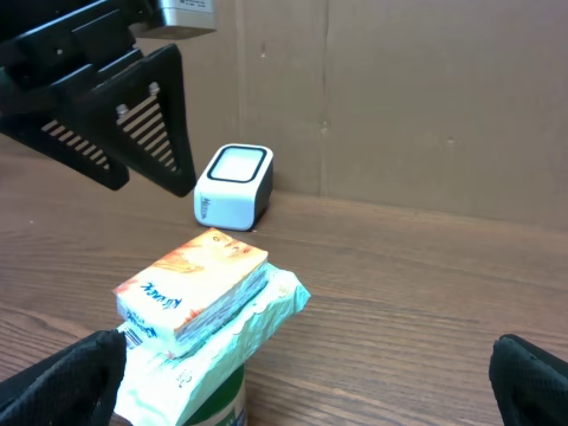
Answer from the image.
viewer distance to the surface at column 57, row 383: 7.5cm
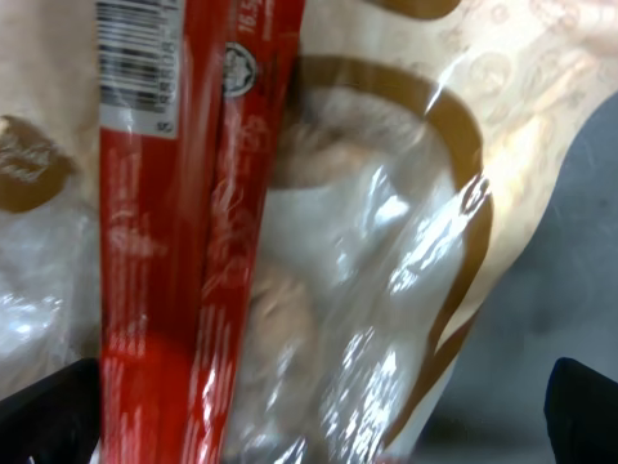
viewer distance to the surface at column 234, row 215: 7.3cm
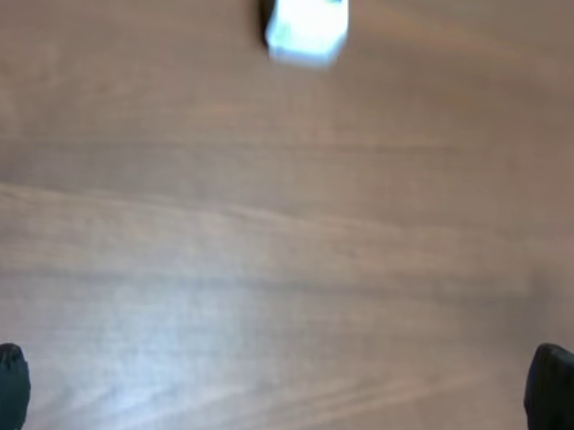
viewer distance to the surface at column 77, row 342: 35.8cm
